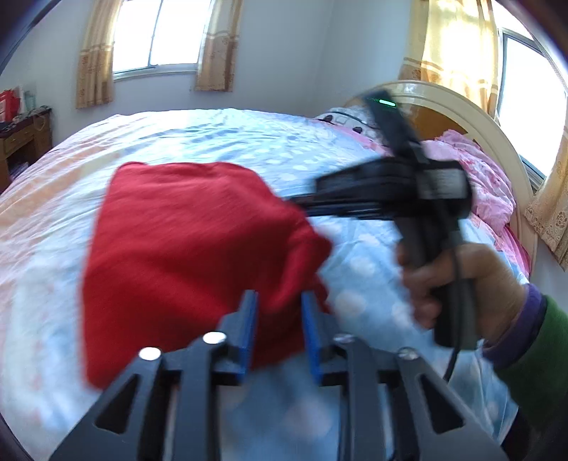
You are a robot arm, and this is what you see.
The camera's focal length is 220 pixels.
[INFO] bed position in the image: (219, 138)
[INFO] the point at (299, 213) depth: 7.4 inches
[INFO] can see the red knit garment: true
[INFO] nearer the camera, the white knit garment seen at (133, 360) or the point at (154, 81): not found
[INFO] the point at (334, 257) camera distance: 9.5 inches
